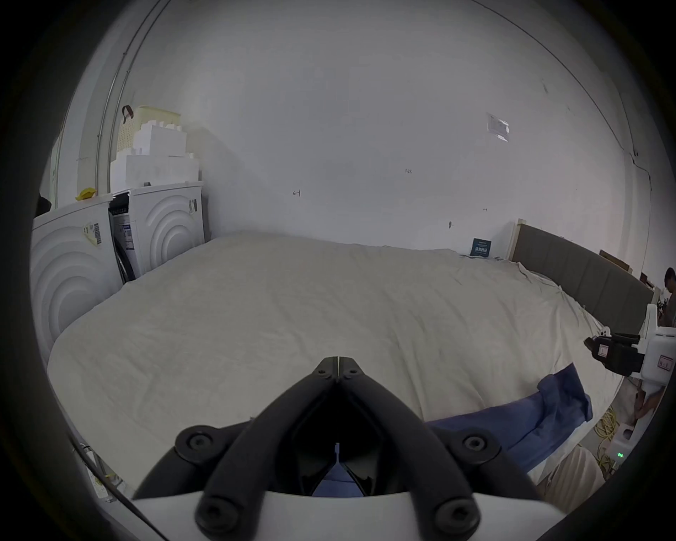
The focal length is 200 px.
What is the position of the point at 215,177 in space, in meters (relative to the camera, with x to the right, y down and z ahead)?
(-0.801, -0.611, 1.069)

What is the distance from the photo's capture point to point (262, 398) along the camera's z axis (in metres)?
0.255

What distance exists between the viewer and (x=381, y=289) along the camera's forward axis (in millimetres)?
612

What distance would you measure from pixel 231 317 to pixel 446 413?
0.475 m

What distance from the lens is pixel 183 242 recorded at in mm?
891

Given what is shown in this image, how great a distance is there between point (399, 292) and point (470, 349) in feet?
0.910

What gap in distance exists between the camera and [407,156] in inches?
40.21

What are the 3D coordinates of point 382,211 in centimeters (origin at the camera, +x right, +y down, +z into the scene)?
(26.7, -35.1, 114.9)

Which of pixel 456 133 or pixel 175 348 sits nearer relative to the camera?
pixel 175 348

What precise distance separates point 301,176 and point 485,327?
113.4 centimetres

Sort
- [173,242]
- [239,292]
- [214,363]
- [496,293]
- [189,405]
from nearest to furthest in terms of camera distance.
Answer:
[189,405]
[214,363]
[239,292]
[496,293]
[173,242]

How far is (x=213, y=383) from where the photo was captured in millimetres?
256

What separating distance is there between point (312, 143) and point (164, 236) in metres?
0.936

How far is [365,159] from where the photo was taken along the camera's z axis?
1.039m

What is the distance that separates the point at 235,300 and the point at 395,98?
1324 mm

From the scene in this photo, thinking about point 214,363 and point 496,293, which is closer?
point 214,363

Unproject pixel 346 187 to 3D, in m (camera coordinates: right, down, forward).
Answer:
(0.050, -0.482, 1.101)

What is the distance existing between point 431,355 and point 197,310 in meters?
0.547

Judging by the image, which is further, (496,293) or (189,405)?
(496,293)

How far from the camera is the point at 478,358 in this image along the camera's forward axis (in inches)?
13.71

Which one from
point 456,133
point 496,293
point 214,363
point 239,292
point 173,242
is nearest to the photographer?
point 214,363

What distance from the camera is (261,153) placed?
3.364 feet

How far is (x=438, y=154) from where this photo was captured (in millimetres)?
1002
